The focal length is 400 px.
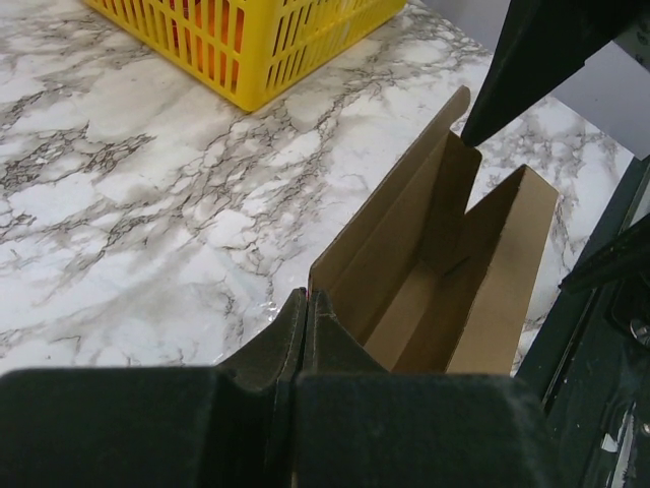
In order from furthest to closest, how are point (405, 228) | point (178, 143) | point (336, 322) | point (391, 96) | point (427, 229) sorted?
point (391, 96)
point (178, 143)
point (427, 229)
point (405, 228)
point (336, 322)

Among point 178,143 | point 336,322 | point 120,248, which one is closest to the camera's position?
point 336,322

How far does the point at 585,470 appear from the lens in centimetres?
30.7

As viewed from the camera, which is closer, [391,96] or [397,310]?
[397,310]

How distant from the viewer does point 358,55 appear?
53.3 centimetres

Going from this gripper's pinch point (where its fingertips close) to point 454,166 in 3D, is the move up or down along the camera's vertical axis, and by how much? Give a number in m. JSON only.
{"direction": "up", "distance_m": 0.079}

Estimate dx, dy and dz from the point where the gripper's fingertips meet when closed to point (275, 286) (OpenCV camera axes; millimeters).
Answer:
(-35, 11, 170)

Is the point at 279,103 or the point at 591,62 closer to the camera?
the point at 279,103

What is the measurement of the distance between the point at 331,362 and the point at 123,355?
0.758ft

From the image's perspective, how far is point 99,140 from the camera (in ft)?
1.14

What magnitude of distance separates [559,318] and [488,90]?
289 mm

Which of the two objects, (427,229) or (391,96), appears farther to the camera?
(391,96)

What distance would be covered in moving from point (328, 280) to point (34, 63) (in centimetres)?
39.5

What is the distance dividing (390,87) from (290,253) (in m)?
0.30

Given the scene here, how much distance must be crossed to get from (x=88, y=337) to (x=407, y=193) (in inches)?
8.94

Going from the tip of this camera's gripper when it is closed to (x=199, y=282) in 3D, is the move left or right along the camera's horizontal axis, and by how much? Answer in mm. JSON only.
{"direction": "left", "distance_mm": 91}

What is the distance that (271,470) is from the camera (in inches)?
2.56

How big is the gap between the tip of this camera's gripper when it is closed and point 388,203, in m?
0.08

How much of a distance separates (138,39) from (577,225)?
0.54 m

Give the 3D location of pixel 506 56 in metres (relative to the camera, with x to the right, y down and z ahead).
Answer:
(0.077, -0.083, 0.171)

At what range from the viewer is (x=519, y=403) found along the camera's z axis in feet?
0.10

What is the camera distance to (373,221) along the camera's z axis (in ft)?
0.64

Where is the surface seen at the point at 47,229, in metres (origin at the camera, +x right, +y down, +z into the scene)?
(-0.209, -0.015, 0.293)

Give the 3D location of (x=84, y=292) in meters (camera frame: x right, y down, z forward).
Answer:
(-0.170, 0.030, 0.276)

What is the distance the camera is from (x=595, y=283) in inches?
6.13

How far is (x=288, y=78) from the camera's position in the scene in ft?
1.40

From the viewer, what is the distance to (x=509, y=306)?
189 mm
